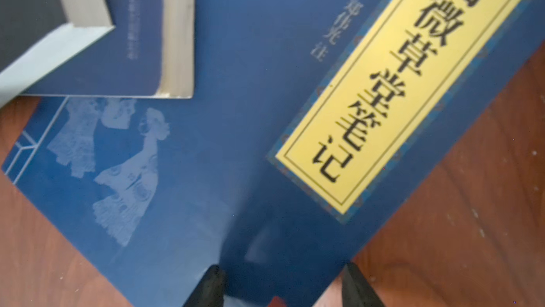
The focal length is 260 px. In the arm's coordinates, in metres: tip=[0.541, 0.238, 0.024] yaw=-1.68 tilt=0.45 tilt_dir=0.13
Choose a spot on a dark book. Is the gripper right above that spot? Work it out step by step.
Dark book: pixel (15, 8)
Spot straight below the gripper: (291, 278)
Error right in the image ≈ -0.081 m
Error up in the image ≈ 0.086 m
Image right, in the arm's axes = (cos(yaw), sin(yaw)) = (cos(-1.68), sin(-1.68)) = (-0.109, -0.994)
Image up, in the arm's axes = (-sin(yaw), cos(yaw)) = (0.994, -0.109)
Move = error right × image right + error up × image up = -0.081 × (-0.109, -0.994) + 0.086 × (0.994, -0.109) = (0.094, 0.071) m
Target = tip + move = (0.541, 0.238) + (0.094, 0.071) = (0.635, 0.309) m
Length of the move = √(0.094² + 0.071²) = 0.118 m
Lined up (within 0.02 m)? 0.118 ≥ 0.02, so no
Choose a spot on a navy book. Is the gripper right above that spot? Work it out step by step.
Navy book: pixel (373, 13)
Spot straight below the gripper: (291, 278)
Error right in the image ≈ 0.029 m
Error up in the image ≈ 0.089 m
Image right, in the arm's axes = (cos(yaw), sin(yaw)) = (cos(-1.68), sin(-1.68)) = (-0.109, -0.994)
Image up, in the arm's axes = (-sin(yaw), cos(yaw)) = (0.994, -0.109)
Move = error right × image right + error up × image up = 0.029 × (-0.109, -0.994) + 0.089 × (0.994, -0.109) = (0.085, -0.039) m
Target = tip + move = (0.541, 0.238) + (0.085, -0.039) = (0.626, 0.199) m
Length of the move = √(0.085² + (-0.039)²) = 0.094 m
Lined up (within 0.02 m)? 0.094 ≥ 0.02, so no
